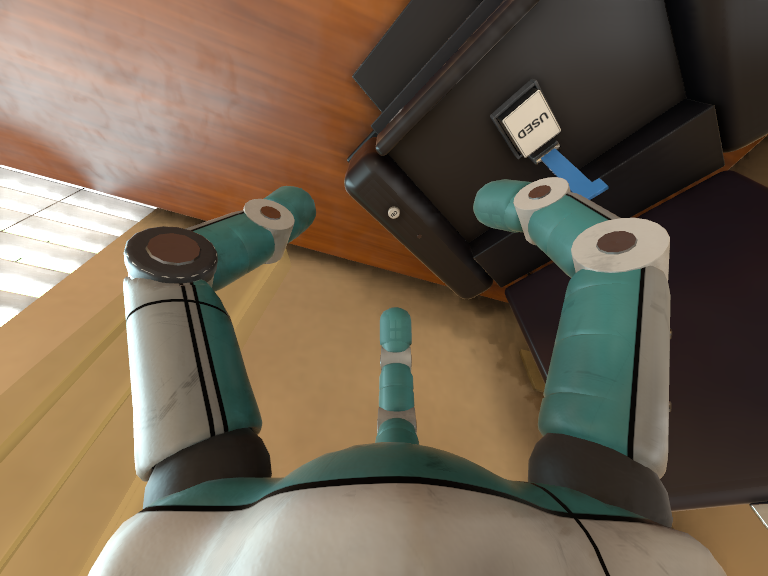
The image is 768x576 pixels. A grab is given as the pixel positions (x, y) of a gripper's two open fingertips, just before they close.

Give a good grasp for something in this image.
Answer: [[494, 145], [552, 98]]

